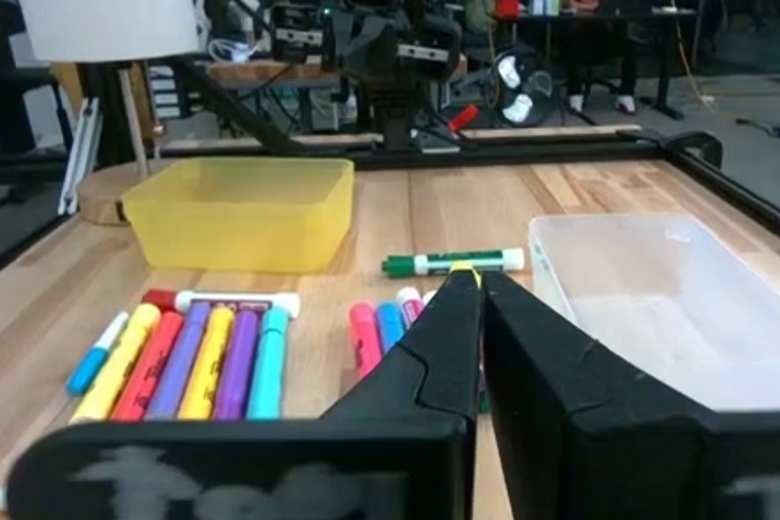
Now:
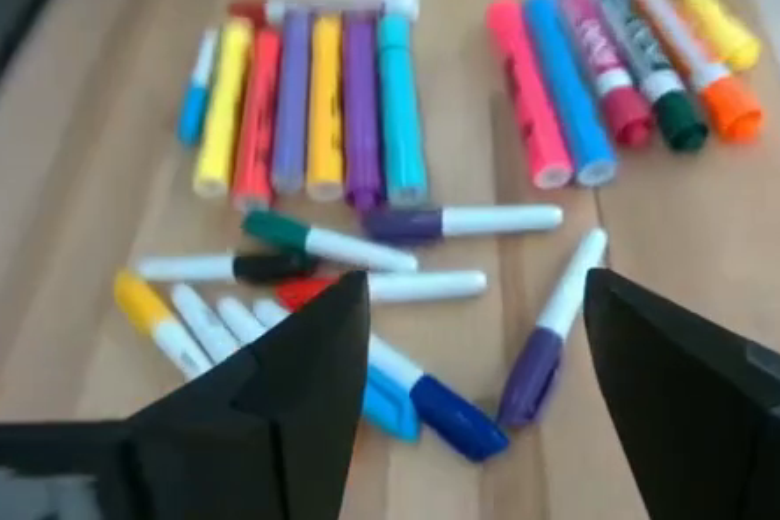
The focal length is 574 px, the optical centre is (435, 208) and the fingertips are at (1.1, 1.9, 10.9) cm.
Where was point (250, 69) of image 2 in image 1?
[149, 339]
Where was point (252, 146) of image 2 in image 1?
[134, 394]
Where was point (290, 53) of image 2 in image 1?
[187, 329]
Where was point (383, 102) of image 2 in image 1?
[255, 368]
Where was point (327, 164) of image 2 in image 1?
[197, 408]
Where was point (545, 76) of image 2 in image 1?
[383, 355]
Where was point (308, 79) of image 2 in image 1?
[197, 348]
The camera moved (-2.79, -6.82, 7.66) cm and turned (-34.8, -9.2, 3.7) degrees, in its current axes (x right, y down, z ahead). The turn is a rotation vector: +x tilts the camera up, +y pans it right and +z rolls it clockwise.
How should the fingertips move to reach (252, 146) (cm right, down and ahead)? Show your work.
Same point in image 1: (134, 394)
Lens distortion: small
With the camera's turn undone = (134, 394) rotated by (34.8, 9.2, -3.7) degrees = (249, 48)
Shift in y = 48 − 146 = -98 px
Pixels from centre = 48 − 208 = -160 px
Depth = (focal length × move down − pixels from centre × move ahead) ÷ shift = (574 × (-6.82) − (-160) × 7.66) ÷ (-98) = (-3914.68 − (-1225.6)) ÷ (-98) = -2689.08 ÷ (-98) = 27.4 cm
Right of the camera = (x − centre x) × depth ÷ focal length = (252 − 435) × 27.4 ÷ 574 = -8.7 cm
Down from the camera = (y − centre y) × depth ÷ focal length = (146 − 208) × 27.4 ÷ 574 = -3.0 cm
From the fingertips = (right, down, depth) − fingertips = (-8.7, -3.0, 27.4) − (1.1, 1.9, 10.9) = (-9.8, -4.9, 16.5) cm
Would the fingertips close on that exact spot? no
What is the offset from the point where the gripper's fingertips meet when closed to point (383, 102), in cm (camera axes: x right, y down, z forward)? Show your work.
Same point in image 1: (255, 368)
Lens distortion: small
With the camera's turn undone = (255, 368) rotated by (34.8, 9.2, -3.7) degrees = (352, 16)
Shift in y = 16 − 102 = -86 px
Pixels from centre = 16 − 208 = -192 px
Depth = (focal length × move down − pixels from centre × move ahead) ÷ shift = (574 × (-6.82) − (-192) × 7.66) ÷ (-86) = (-3914.68 − (-1470.72)) ÷ (-86) = -2443.96 ÷ (-86) = 28.4 cm
Right of the camera = (x − centre x) × depth ÷ focal length = (383 − 435) × 28.4 ÷ 574 = -2.6 cm
Down from the camera = (y − centre y) × depth ÷ focal length = (102 − 208) × 28.4 ÷ 574 = -5.2 cm
From the fingertips = (right, down, depth) − fingertips = (-2.6, -5.2, 28.4) − (1.1, 1.9, 10.9) = (-3.7, -7.1, 17.5) cm
Would the fingertips close on that exact spot? no
